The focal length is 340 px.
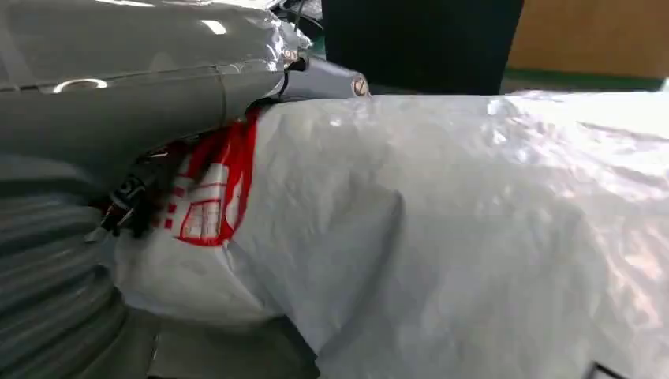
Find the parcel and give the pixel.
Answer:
[473, 238]

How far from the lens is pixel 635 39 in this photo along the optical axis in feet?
1.11

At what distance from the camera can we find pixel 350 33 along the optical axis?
0.30 metres

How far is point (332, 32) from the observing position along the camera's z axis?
303 millimetres
